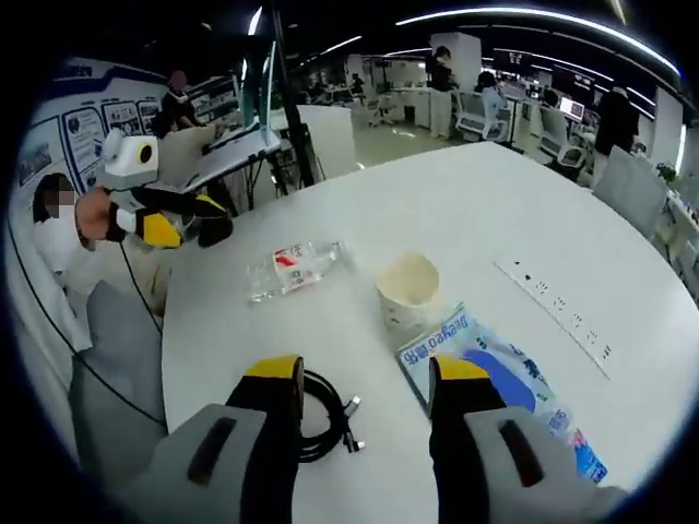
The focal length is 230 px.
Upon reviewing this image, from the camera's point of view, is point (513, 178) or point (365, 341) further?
point (513, 178)

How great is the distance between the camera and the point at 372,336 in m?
0.27

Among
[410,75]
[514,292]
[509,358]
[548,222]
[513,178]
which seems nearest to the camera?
[509,358]

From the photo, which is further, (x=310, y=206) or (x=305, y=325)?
(x=310, y=206)

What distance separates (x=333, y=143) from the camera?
1.84m

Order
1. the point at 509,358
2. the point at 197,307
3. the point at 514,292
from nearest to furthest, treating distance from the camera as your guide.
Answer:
the point at 509,358, the point at 514,292, the point at 197,307

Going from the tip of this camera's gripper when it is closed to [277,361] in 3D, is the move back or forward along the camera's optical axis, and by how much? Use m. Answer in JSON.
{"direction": "back", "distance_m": 0.033}

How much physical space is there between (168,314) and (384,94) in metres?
5.12

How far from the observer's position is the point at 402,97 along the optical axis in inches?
153.26

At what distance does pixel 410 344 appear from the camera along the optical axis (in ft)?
0.78

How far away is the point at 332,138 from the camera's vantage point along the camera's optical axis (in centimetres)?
181.3

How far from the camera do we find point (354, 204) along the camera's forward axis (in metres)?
0.49

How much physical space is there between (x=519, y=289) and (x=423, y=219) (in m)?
0.22

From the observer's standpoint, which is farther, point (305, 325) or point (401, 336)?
point (305, 325)

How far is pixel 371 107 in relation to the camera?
407.1 centimetres

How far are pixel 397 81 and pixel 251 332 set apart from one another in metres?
5.52

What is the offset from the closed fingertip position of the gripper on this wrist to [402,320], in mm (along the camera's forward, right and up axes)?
(108, 32, -14)

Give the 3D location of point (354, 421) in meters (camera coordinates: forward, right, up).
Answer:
(0.195, -0.007, -0.175)

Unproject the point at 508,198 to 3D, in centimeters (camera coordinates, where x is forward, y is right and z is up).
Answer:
(46.2, 35.3, 13.6)

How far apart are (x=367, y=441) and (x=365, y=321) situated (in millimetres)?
152

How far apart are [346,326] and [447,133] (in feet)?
11.79

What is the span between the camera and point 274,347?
26.9 centimetres

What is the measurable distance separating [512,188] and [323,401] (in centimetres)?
62.1

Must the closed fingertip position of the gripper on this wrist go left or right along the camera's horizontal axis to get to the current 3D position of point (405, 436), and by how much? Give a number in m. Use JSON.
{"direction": "right", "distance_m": 0.034}

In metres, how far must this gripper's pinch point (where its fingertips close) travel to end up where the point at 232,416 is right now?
0.09

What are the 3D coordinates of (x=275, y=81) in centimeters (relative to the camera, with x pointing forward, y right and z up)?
(46.0, -23.1, 46.9)

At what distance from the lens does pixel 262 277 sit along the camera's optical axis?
0.32m
